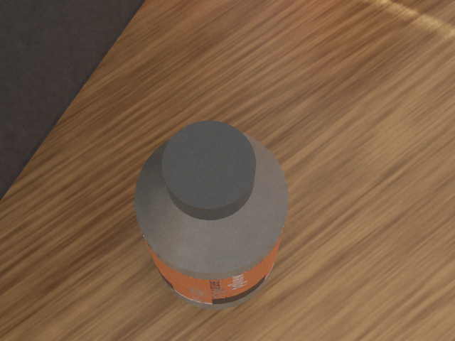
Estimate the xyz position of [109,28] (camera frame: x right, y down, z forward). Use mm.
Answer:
(-57, -68, 351)

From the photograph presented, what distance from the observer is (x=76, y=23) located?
0.998 ft

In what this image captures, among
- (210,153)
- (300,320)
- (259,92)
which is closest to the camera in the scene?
(210,153)

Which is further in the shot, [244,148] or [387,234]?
[387,234]

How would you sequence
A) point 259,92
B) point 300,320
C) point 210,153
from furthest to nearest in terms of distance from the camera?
1. point 259,92
2. point 300,320
3. point 210,153

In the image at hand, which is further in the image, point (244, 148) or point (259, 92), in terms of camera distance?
point (259, 92)

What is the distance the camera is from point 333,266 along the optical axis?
13.22 inches

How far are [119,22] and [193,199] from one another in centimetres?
16.3

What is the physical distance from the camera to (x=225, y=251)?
0.817 feet

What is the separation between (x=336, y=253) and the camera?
33.8 cm

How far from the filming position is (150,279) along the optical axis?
0.334 metres

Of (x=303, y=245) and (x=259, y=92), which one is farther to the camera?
(x=259, y=92)

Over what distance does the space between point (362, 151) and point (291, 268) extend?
68mm

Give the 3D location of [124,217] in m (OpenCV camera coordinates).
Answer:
(-0.049, 0.022, 0.344)

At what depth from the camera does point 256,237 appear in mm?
252

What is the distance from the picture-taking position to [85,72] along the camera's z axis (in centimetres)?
35.7

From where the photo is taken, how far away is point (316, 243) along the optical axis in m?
0.340

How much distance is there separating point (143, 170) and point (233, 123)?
4.08 inches

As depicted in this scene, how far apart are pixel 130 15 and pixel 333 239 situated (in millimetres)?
153

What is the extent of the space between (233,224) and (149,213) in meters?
0.031

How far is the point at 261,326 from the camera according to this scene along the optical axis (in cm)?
32.7

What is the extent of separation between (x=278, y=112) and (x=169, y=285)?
0.104 m

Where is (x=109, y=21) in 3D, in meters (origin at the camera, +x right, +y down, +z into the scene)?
(-0.056, -0.071, 0.345)
